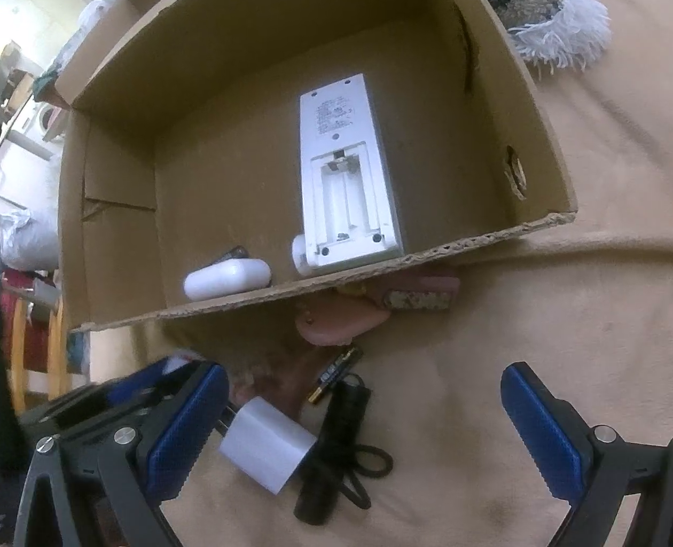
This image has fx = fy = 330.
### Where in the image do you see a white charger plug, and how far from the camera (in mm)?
<266, 444>, 153 millimetres

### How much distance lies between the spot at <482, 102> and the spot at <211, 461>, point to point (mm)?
About 287 millimetres

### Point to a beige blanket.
<637, 329>

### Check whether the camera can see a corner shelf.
No

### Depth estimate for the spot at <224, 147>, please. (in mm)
About 241 millimetres

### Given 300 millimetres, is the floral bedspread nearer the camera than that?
No floral bedspread in this image

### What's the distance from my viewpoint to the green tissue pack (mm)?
Not found

